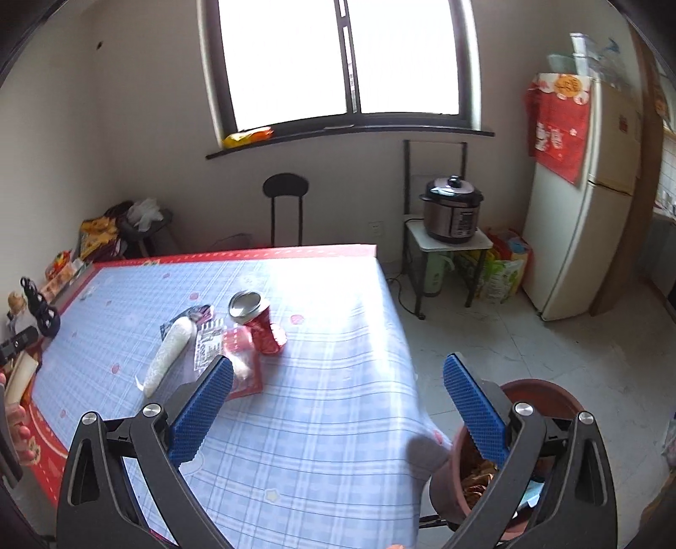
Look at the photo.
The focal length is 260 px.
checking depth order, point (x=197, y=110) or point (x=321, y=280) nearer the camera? Point (x=321, y=280) is closest.
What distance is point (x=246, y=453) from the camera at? Depth: 25.8 cm.
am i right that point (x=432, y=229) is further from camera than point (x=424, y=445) yes
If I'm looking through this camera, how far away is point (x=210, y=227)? Close to 142.5 cm.
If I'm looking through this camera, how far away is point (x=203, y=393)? It's 8.1 cm away.
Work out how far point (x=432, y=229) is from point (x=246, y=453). roughly 114.0 cm
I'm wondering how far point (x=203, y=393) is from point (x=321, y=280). 43.9 cm
